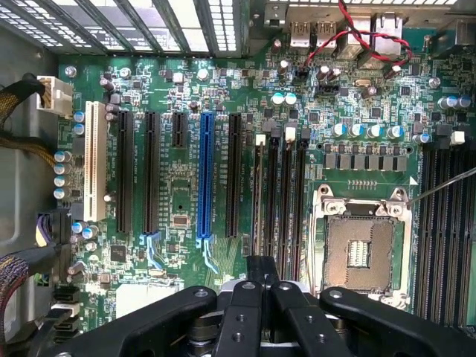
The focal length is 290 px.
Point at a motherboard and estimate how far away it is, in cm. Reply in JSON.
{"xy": [198, 165], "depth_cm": 21.3}
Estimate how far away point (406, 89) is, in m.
0.214
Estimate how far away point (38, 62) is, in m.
0.209
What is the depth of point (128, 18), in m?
0.164
